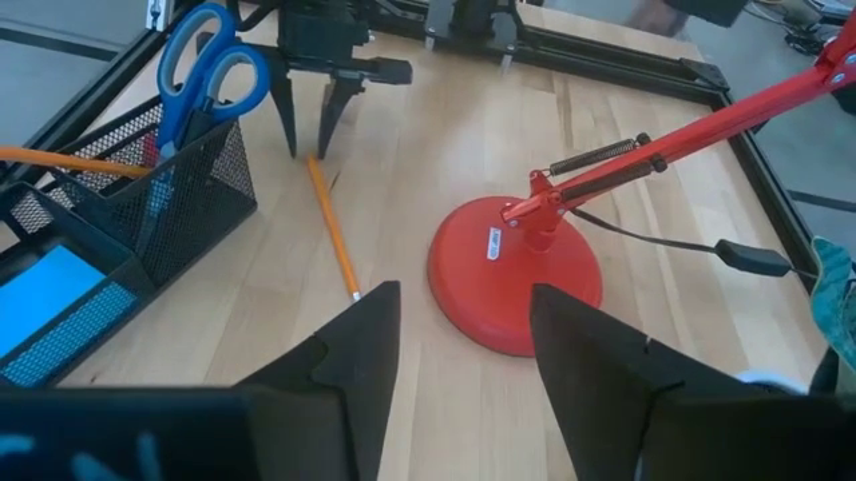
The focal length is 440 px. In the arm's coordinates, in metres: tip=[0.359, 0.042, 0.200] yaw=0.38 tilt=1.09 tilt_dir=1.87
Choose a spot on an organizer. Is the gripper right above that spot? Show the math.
Organizer: at (48, 229)
Going straight down, the gripper lands: below the picture
Error right in the picture: about -0.266 m
Error up in the picture: about 0.162 m
Picture right, in the arm's axes = (cos(yaw), sin(yaw)) = (cos(0.38), sin(0.38)) = (0.929, 0.371)
Picture up, in the arm's axes = (-sin(yaw), cos(yaw)) = (-0.371, 0.929)
Move = error right * picture right + error up * picture up = -0.266 * (0.929, 0.371) + 0.162 * (-0.371, 0.929) = (-0.307, 0.052) m
Target = tip + move = (0.359, 0.042) + (-0.307, 0.052) = (0.052, 0.094) m
Length of the move = sqrt((-0.307)^2 + 0.052^2) = 0.311 m
Lined up (within 0.02 m)? 0.311 >= 0.02, so no
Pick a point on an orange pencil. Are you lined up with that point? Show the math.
Orange pencil: at (316, 175)
Going straight down, the gripper lands: below the picture
Error right in the picture: about -0.085 m
Error up in the picture: about 0.257 m
Picture right, in the arm's axes = (cos(yaw), sin(yaw)) = (cos(0.38), sin(0.38)) = (0.929, 0.371)
Picture up, in the arm's axes = (-sin(yaw), cos(yaw)) = (-0.371, 0.929)
Move = error right * picture right + error up * picture up = -0.085 * (0.929, 0.371) + 0.257 * (-0.371, 0.929) = (-0.174, 0.207) m
Target = tip + move = (0.359, 0.042) + (-0.174, 0.207) = (0.185, 0.249) m
Length of the move = sqrt((-0.174)^2 + 0.207^2) = 0.270 m
Lined up (within 0.02 m)? 0.270 >= 0.02, so no
